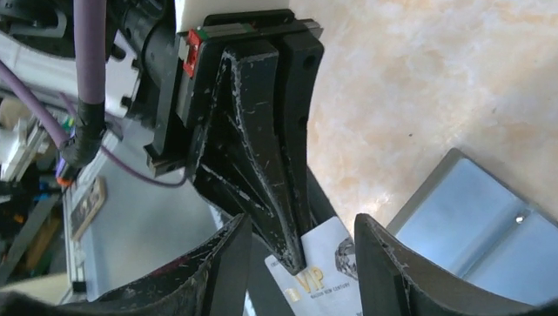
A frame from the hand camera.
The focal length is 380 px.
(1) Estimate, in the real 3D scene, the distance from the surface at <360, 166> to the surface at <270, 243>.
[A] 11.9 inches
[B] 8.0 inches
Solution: [B]
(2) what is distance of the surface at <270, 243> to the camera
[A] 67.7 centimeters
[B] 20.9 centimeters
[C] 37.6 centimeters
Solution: [B]
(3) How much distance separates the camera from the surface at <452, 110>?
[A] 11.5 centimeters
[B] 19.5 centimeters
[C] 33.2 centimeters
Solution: [C]
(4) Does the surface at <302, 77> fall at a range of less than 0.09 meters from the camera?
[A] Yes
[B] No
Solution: [B]
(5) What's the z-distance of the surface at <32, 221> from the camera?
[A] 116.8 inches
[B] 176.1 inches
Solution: [A]
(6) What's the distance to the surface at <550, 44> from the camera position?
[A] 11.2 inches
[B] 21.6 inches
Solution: [A]
